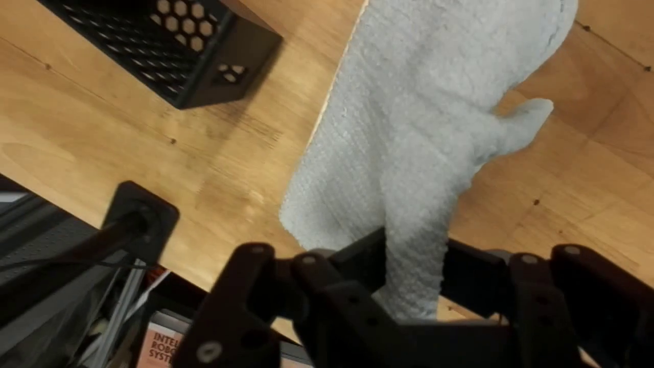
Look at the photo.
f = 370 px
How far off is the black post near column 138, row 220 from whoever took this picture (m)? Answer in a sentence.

Seen from the camera, the black post near column 138, row 220 lies at a depth of 0.426 m.

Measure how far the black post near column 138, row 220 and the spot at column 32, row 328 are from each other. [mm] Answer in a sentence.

The black post near column 138, row 220 and the spot at column 32, row 328 are 921 mm apart.

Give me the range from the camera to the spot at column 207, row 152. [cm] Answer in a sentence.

The depth of the spot at column 207, row 152 is 41.3 cm.

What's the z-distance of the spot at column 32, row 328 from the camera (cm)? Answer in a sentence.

The camera is separated from the spot at column 32, row 328 by 103.1 cm.

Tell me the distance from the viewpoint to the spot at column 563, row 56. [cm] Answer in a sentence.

From where the picture was taken, the spot at column 563, row 56 is about 34.6 cm away.

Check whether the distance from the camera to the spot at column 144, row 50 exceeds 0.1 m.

yes

